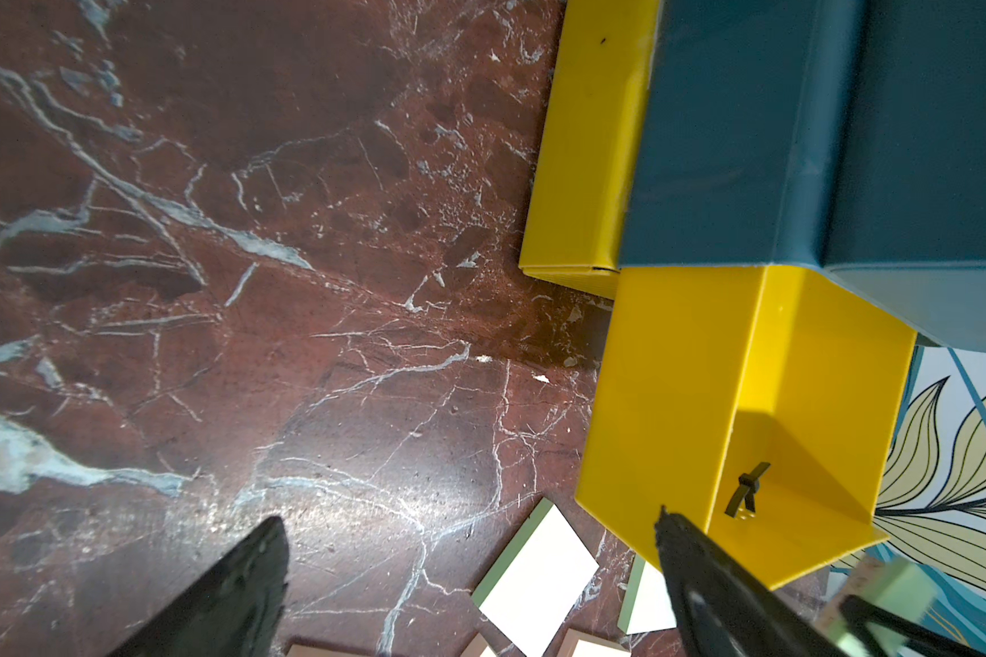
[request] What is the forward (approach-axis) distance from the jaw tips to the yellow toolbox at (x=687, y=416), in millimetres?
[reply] 45 millimetres.
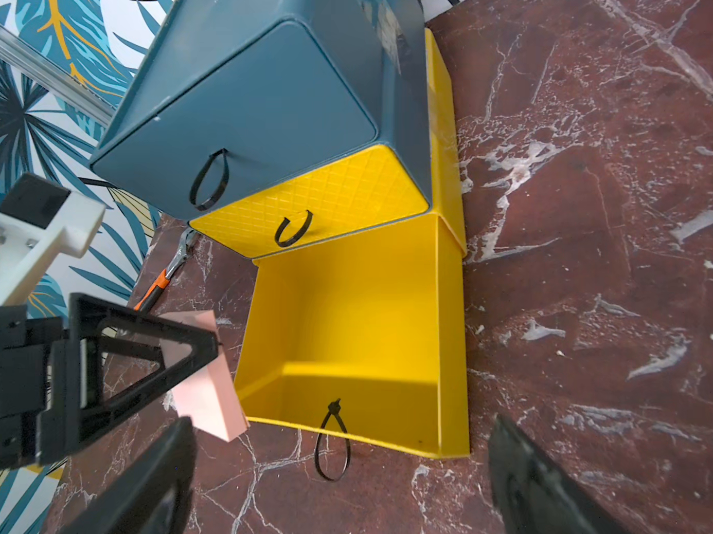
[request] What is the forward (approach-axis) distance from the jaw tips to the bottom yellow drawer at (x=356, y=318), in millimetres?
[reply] 194 millimetres.
